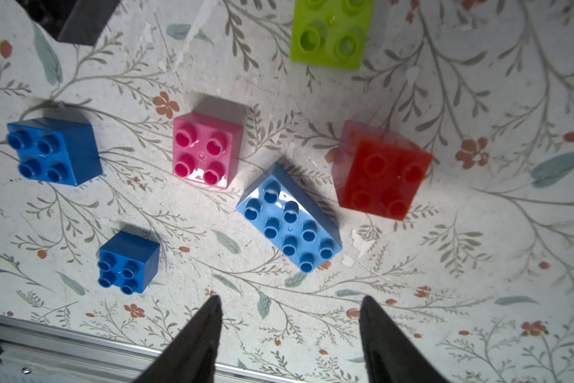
Operator: To line the hand up with the red brick near [380, 177], how far left or right, and how far up or down?
[A] right by 3.6 cm, then down by 4.7 cm [B] left by 3.6 cm, then down by 4.7 cm [C] left by 3.6 cm, then up by 4.7 cm [D] right by 3.6 cm, then up by 4.7 cm
Robot: [D] right by 3.6 cm, then up by 4.7 cm
Operator: Find the left/right offset of the lime green brick near [331, 26] relative to the tips of the gripper. I need it in centimetres.
Robot: right by 1.5 cm
Operator: Quick one: in the hand's frame, is the lime green brick near [331, 26] up or down from the tool line, and how far?
[A] up by 10.1 cm [B] down by 10.1 cm
Robot: [A] up by 10.1 cm
Operator: What distance along the pointing axis separates the jaws from the lime green brick near [331, 26]?
[A] 2.2 cm [B] 10.3 cm [C] 22.3 cm [D] 4.7 cm
Robot: [D] 4.7 cm
